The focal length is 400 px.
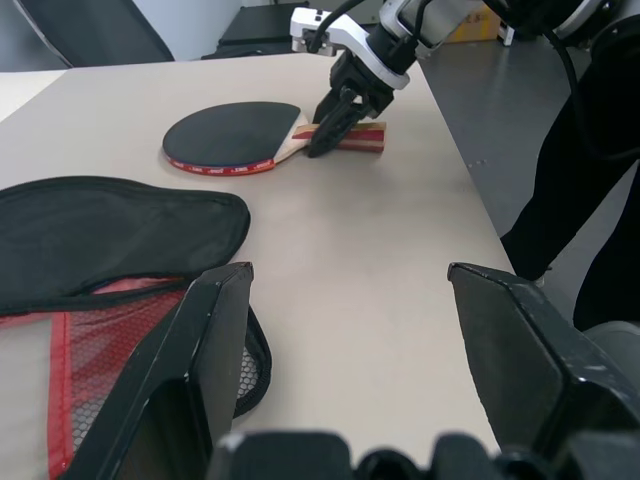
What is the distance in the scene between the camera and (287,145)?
442 millimetres

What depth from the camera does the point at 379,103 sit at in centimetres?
39.0

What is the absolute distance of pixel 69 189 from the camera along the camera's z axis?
41.4cm

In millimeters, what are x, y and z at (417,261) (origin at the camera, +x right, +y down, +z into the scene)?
(76, 14, 307)

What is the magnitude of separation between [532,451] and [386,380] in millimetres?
177

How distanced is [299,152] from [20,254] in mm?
279

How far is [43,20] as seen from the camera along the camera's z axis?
2.628 ft

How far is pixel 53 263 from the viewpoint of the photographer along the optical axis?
1.079 ft

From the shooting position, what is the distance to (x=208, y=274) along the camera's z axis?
3.41 inches

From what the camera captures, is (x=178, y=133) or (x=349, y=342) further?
(x=178, y=133)

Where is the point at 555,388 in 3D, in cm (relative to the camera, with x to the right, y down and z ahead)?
(3.7, 2.2, 6.1)

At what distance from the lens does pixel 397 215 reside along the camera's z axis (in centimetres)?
34.9

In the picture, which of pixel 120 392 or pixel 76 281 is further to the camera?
pixel 76 281

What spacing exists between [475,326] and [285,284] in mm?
219

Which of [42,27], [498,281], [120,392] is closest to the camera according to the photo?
[120,392]

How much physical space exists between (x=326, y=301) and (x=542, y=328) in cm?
22.2

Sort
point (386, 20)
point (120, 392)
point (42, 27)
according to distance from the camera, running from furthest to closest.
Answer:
point (42, 27)
point (386, 20)
point (120, 392)

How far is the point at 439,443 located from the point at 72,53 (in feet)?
3.441

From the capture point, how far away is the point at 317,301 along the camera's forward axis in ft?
0.934

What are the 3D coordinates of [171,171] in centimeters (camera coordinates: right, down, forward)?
(-16.2, -7.9, 43.3)

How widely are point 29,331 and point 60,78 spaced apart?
0.640m

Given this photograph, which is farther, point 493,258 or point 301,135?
point 301,135

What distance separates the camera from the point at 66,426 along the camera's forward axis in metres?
0.227
